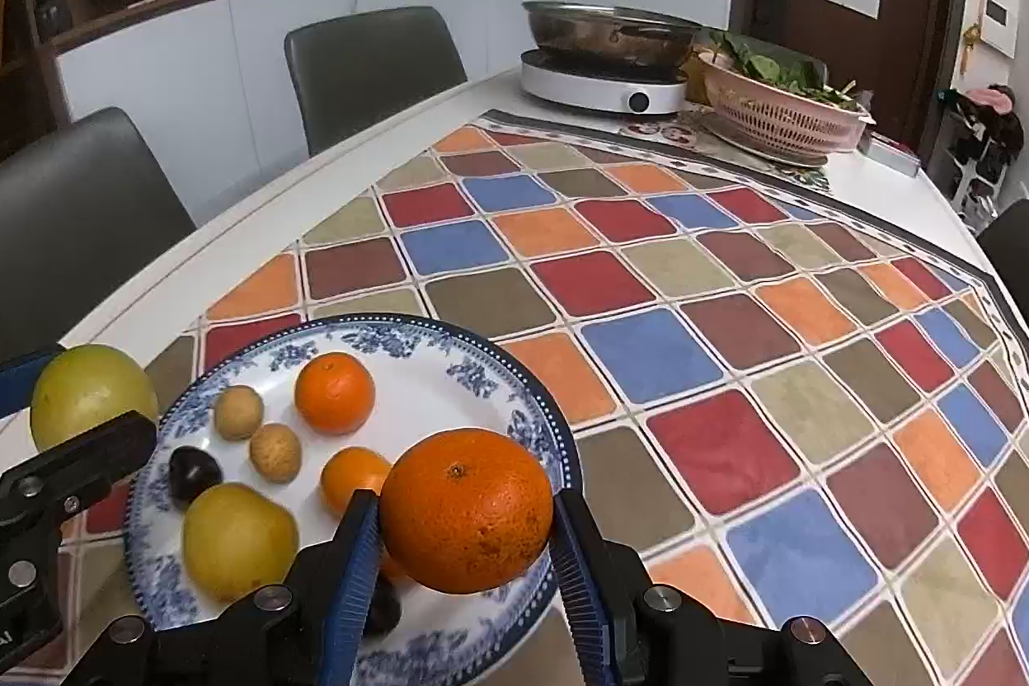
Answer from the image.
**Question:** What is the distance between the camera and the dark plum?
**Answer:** roughly 20.6 centimetres

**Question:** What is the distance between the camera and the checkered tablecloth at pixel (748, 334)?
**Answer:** roughly 29.9 centimetres

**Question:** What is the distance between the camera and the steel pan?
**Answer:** roughly 53.2 centimetres

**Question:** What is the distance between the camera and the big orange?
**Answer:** roughly 9.8 centimetres

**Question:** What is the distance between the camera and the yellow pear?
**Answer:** roughly 16.3 centimetres

